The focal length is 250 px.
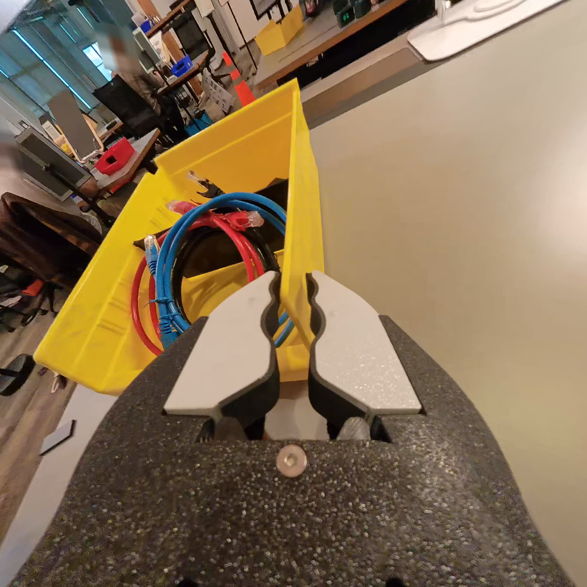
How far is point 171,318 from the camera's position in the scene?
7.70 inches

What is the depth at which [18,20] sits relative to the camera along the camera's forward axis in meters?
4.66

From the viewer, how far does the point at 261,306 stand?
9.9cm

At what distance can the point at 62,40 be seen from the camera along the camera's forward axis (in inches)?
193.34

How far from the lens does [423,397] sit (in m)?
0.07

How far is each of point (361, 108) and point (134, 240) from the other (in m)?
0.38

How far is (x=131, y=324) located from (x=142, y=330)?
25 mm

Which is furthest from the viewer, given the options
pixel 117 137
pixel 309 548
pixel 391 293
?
pixel 117 137

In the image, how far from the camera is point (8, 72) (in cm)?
474.8

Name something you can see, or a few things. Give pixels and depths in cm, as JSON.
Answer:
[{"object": "yellow bin", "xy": [222, 152], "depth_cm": 30.8}]

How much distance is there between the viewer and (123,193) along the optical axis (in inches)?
77.44

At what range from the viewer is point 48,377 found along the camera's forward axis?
6.800 ft

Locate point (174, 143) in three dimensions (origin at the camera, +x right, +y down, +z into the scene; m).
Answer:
(-1.834, -2.304, 3.784)

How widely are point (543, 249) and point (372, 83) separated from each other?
397 mm

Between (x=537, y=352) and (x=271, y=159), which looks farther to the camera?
(x=271, y=159)

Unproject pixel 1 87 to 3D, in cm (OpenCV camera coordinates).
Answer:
(-570.9, -402.0, 480.8)

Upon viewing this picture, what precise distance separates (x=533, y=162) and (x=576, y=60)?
0.495 feet
